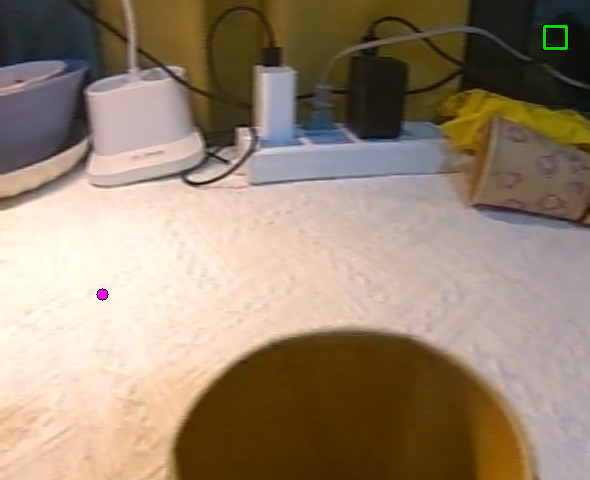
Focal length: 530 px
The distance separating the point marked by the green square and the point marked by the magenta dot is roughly 20 in.
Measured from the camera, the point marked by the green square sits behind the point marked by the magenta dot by 8 in.
